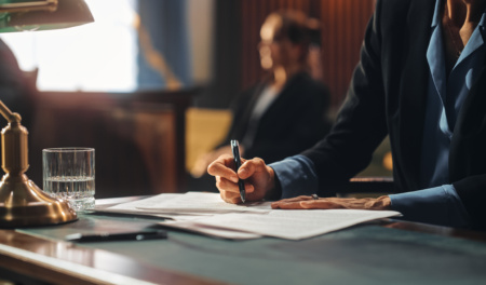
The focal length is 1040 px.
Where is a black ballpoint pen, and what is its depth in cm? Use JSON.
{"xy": [237, 167], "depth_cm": 159.1}
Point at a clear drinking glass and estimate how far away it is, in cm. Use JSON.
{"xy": [70, 175], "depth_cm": 150.3}
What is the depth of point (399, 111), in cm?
173.4
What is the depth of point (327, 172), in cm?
178.0
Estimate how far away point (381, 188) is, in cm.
181.4
